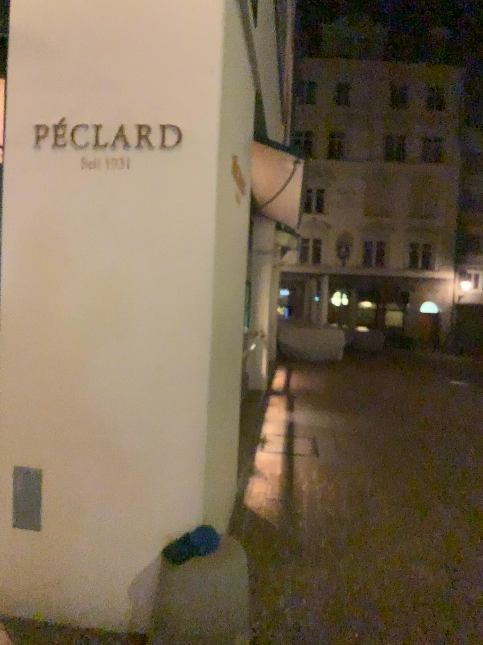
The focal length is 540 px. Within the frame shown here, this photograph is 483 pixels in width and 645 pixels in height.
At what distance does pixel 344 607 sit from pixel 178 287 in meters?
1.86

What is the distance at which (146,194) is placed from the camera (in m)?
2.39

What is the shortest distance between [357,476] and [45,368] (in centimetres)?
318

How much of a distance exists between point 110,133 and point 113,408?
122 centimetres

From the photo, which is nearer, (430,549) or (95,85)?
(95,85)

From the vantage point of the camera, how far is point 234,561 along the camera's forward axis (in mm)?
2332

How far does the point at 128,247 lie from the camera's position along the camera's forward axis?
241 cm

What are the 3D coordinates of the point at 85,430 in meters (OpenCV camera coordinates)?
(-0.71, 0.53, 2.48)

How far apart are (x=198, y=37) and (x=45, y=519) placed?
7.41ft

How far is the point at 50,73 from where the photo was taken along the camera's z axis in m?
2.45

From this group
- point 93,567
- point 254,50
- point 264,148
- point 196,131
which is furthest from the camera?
point 264,148

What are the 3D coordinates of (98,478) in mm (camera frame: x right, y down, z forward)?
(-649, 742, 2477)

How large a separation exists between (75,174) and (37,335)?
0.75 meters

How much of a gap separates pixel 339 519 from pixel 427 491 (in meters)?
1.17

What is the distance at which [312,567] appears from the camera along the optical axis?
317 centimetres

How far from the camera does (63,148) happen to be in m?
2.45

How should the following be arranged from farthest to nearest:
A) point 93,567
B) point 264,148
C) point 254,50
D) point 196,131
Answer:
point 264,148 → point 254,50 → point 93,567 → point 196,131

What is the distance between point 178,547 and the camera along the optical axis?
226cm

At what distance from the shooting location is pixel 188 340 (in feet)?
7.89

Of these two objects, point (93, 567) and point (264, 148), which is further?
point (264, 148)

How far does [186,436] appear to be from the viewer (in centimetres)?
243

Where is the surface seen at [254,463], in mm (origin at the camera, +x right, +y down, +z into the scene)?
(120, 1310, 4816)

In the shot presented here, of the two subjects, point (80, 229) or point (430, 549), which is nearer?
point (80, 229)
